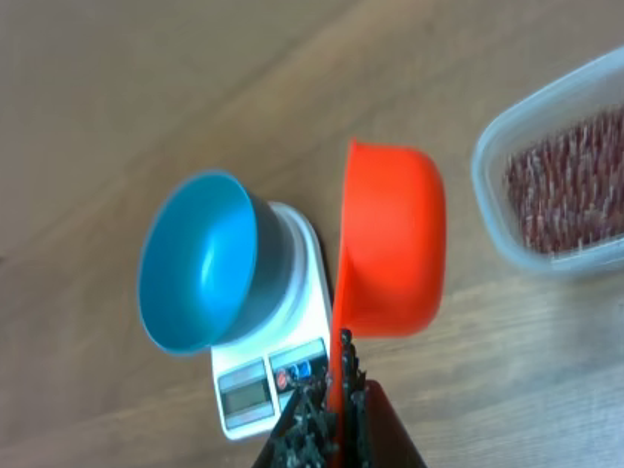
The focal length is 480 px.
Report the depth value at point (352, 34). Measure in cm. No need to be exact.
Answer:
54 centimetres
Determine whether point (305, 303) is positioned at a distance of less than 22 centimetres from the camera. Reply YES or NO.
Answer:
NO
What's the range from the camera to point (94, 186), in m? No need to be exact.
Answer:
0.83 metres
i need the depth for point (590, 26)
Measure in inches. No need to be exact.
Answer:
14 inches
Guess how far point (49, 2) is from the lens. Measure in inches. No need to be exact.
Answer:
21 inches
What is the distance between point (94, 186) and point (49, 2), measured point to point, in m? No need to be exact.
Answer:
0.35 metres
